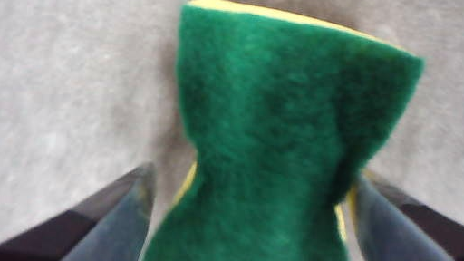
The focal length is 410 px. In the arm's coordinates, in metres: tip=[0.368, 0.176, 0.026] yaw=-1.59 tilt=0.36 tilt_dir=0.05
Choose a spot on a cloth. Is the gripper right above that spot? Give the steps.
Cloth: pixel (272, 177)
Spot straight below the gripper: (251, 172)
Gap right in the image ≈ 0.006 m
Gap up in the image ≈ 0.003 m
Image right, in the arm's axes = (cos(yaw), sin(yaw)) = (cos(-1.59), sin(-1.59)) = (-0.019, -1.000)
Image up, in the arm's axes = (-sin(yaw), cos(yaw)) = (1.000, -0.019)
Move = gap right × image right + gap up × image up = 0.006 × (-0.019, -1.000) + 0.003 × (1.000, -0.019) = (0.003, -0.006) m
Target = tip + move = (0.368, 0.176) + (0.003, -0.006) = (0.371, 0.170) m
Length of the move = √(0.003² + (-0.006)²) = 0.007 m
Lined up (within 0.02 m)? 0.007 < 0.02, so yes
